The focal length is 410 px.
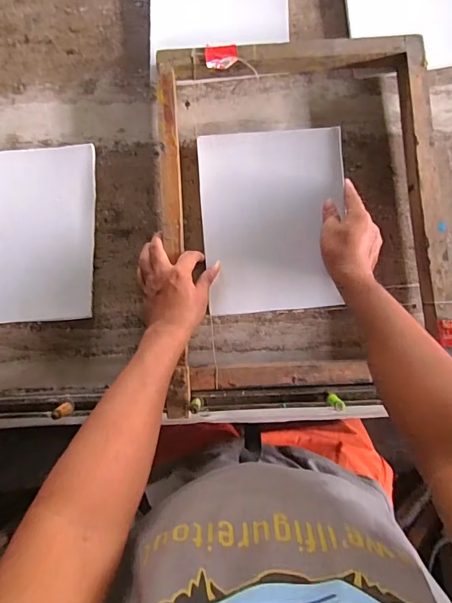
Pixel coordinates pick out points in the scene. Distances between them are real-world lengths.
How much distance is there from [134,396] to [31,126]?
1.546 ft

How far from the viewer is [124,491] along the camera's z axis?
39.9cm

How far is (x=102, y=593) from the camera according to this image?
339 mm

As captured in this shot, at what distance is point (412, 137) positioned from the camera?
59.8 centimetres

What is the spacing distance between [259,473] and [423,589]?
17.1 cm

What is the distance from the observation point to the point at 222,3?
61.7cm

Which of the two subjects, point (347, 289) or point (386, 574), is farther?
point (347, 289)

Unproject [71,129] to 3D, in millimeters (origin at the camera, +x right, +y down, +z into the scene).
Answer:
(-250, -280, 623)

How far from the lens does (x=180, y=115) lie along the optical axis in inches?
24.74

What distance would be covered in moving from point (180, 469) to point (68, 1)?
2.452 feet

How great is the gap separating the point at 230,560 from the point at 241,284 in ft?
1.181

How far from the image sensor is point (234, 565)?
35.5 centimetres

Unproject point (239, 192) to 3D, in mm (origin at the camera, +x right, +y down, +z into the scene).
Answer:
(19, -174, 634)

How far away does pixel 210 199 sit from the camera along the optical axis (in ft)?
2.060

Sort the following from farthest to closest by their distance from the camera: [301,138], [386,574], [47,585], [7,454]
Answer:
1. [7,454]
2. [301,138]
3. [386,574]
4. [47,585]

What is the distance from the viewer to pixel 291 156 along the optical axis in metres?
0.620

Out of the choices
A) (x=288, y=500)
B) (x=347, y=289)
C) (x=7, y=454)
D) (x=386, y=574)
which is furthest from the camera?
(x=7, y=454)

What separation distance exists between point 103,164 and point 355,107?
40.5 cm

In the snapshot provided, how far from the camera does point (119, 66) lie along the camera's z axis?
62.3 centimetres

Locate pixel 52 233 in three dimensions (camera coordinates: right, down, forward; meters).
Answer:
(-0.266, -0.106, 0.603)

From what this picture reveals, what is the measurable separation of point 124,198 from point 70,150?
0.356 ft

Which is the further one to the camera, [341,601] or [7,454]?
[7,454]

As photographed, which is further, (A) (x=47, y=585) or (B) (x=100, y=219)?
(B) (x=100, y=219)
